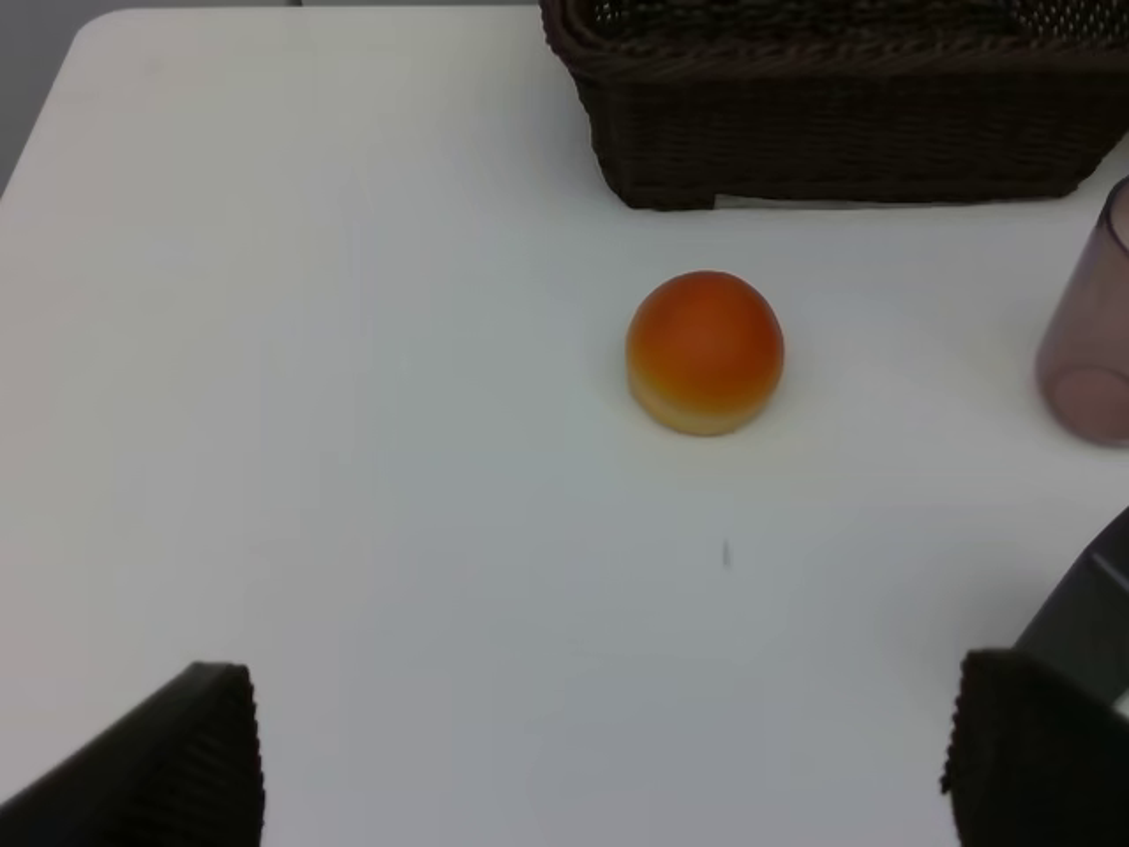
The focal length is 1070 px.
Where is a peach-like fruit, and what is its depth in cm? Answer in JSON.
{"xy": [704, 350], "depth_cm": 42.4}
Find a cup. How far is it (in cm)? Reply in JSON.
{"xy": [1089, 336], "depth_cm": 41.1}
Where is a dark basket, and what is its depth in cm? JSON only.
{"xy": [847, 106], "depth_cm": 46.3}
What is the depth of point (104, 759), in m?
0.096
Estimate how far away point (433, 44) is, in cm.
60.4
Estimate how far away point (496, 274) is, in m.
0.505
